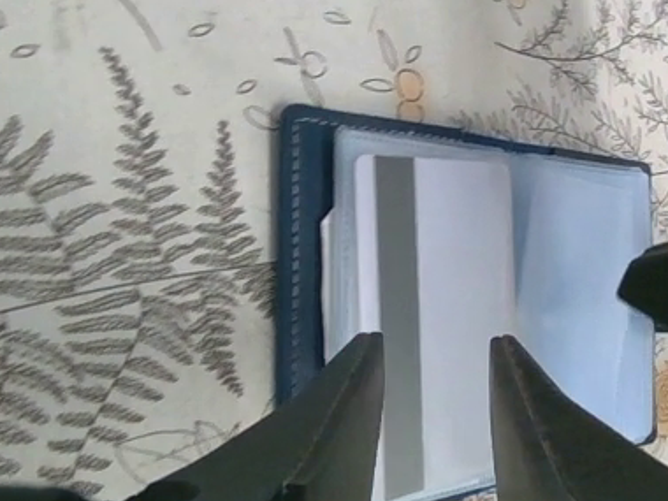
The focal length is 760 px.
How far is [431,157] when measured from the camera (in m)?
0.197

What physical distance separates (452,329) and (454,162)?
45 millimetres

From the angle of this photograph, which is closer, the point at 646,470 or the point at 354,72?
the point at 646,470

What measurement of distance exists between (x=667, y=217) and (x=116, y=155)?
21.5 centimetres

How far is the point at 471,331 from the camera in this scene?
0.672 ft

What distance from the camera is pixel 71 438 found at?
0.154m

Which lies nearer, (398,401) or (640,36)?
(398,401)

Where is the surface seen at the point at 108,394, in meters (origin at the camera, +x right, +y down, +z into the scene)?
(-0.044, 0.029, 0.159)

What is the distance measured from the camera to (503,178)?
0.213 meters

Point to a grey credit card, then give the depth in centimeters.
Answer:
(429,290), 19.6 centimeters

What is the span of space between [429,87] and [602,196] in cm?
7.3

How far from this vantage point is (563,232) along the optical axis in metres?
0.229

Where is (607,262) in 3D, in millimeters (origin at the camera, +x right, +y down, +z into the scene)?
(91, 4, 241)

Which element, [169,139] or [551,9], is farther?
[551,9]

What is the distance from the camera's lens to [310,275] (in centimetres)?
18.2

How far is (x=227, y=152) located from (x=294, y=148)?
1.6 centimetres

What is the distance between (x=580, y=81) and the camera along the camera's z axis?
25.4cm

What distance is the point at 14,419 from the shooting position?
149 mm
